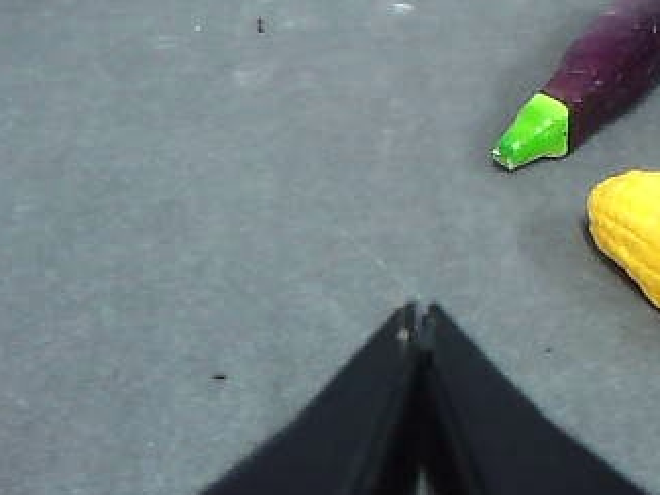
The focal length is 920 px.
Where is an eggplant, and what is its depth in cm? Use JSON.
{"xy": [654, 23], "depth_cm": 40.0}
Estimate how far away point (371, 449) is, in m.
0.090
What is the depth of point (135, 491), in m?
0.247
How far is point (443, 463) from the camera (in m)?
0.100
